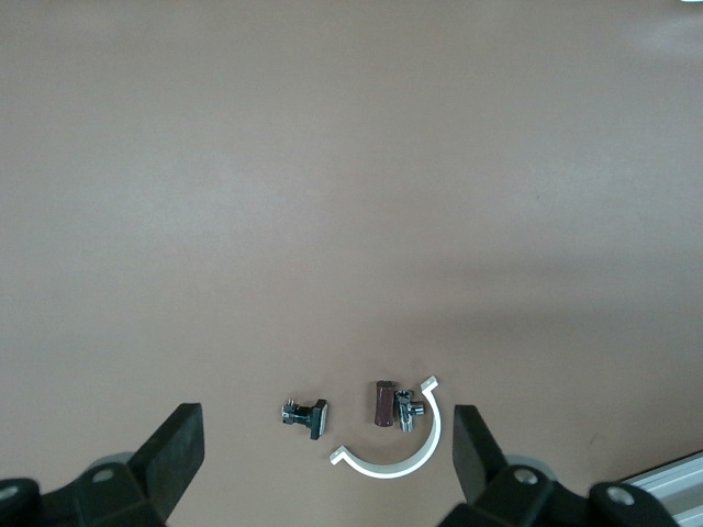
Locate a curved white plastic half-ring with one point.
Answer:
(415,462)

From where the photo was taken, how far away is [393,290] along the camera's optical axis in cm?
63.0

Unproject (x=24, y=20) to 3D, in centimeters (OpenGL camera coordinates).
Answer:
(-45.9, 34.5, -59.0)

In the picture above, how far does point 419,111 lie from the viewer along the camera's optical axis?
60.6 cm

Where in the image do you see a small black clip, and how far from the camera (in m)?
(307, 416), 0.628 m

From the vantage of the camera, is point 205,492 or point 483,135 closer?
point 483,135

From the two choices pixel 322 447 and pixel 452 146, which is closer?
pixel 452 146

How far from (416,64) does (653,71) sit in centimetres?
33.8

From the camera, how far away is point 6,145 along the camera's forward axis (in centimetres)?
60.5

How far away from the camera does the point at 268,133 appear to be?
1.992 ft

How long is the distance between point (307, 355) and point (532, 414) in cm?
35.6

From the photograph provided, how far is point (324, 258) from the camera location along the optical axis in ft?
2.051

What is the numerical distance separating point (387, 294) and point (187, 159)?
0.349 metres

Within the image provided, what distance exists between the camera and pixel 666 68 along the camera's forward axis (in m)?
0.603

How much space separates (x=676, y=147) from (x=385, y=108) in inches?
16.80

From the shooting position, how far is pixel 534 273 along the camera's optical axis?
0.629 m

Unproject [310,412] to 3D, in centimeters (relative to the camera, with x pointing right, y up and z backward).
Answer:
(-6.6, -21.4, -63.2)

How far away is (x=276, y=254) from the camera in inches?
24.58
